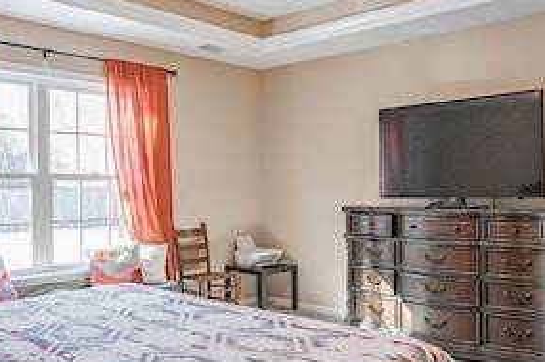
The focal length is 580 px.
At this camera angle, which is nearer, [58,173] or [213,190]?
[58,173]

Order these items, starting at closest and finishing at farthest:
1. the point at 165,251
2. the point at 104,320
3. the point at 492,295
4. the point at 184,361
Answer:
the point at 184,361 → the point at 104,320 → the point at 492,295 → the point at 165,251

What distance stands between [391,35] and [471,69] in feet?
2.34

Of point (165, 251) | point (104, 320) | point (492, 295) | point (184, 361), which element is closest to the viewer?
point (184, 361)

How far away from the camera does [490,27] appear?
4589 mm

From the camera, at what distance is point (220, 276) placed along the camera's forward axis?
16.9 ft

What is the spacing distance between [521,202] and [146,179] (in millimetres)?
3027

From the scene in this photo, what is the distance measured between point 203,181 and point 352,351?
365 cm

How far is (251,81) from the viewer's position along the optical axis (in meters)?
6.08

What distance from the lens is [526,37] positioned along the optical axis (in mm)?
4400

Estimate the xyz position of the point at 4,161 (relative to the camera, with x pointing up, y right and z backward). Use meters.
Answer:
(0.15, -2.03, -4.32)

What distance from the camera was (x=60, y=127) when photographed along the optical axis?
15.3 ft

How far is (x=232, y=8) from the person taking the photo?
16.6ft

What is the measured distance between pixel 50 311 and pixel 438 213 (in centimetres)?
276

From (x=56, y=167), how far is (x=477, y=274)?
3.31 metres

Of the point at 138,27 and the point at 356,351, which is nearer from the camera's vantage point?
the point at 356,351

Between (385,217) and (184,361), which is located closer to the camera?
(184,361)

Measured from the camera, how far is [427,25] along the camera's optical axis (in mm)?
4617

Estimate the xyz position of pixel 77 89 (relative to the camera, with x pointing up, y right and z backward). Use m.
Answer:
(0.76, -1.62, -4.75)

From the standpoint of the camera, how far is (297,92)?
19.3ft

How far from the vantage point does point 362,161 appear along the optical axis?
5358mm

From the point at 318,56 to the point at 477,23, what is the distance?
61.2 inches

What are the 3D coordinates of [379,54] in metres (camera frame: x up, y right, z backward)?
(1.14, 0.96, -5.25)
